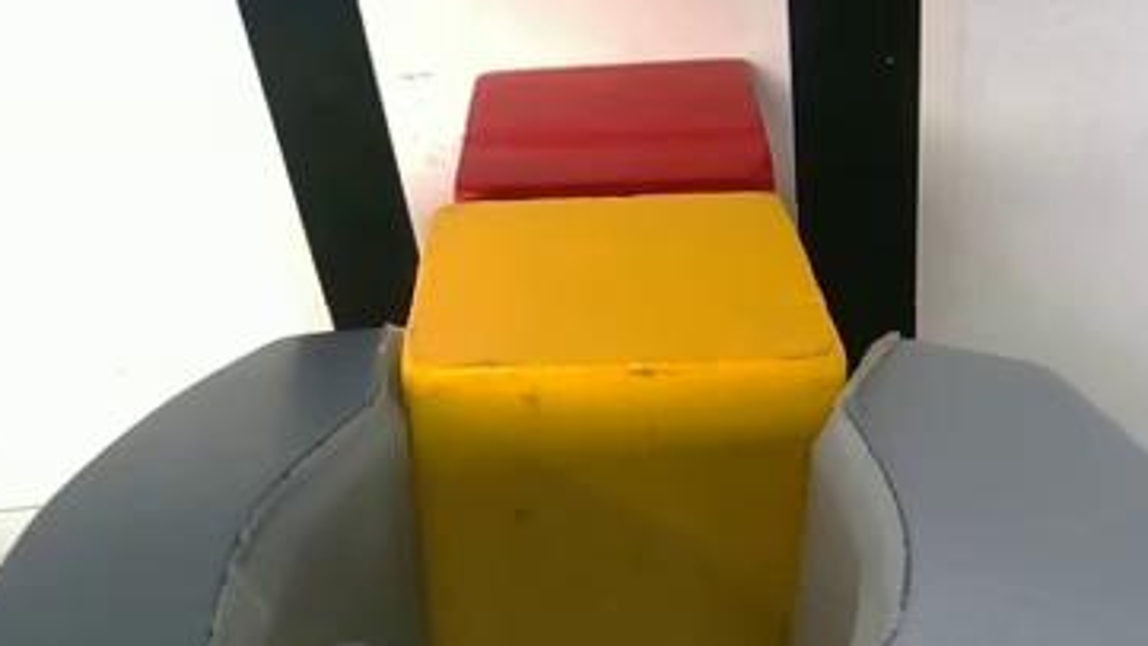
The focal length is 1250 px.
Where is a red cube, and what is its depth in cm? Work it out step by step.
Location: (612, 128)
Endpoints: (466, 135), (765, 124)
Apparent size = sqrt((765 - 466)^2 + (135 - 124)^2) = 299 px
True size ≈ 3.9 cm
Distance from the camera = focal length * true size / apparent size = 1250 * 3.9 / 299 = 16.3 cm
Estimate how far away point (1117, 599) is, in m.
0.073
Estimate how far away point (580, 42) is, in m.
0.184
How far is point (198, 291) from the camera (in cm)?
21.8
